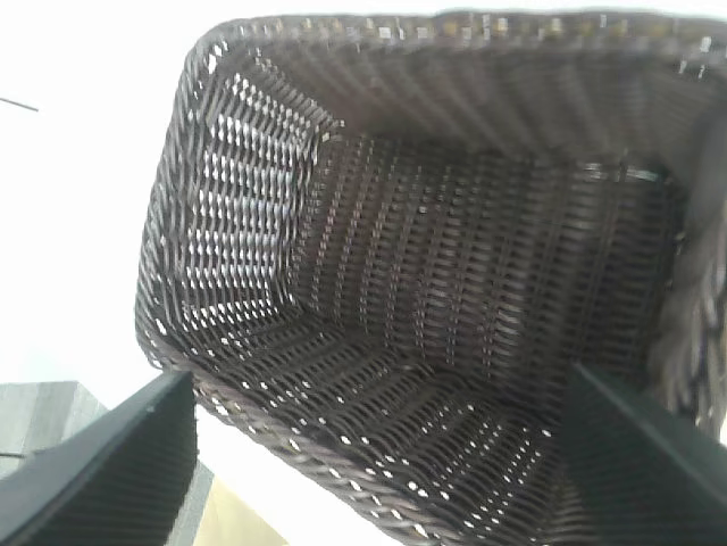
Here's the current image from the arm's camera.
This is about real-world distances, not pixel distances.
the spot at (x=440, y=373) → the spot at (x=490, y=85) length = 14 centimeters
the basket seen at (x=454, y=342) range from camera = 30 centimeters
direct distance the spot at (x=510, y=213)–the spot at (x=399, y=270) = 7 centimeters
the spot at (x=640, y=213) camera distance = 26 centimeters
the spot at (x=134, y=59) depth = 50 centimeters
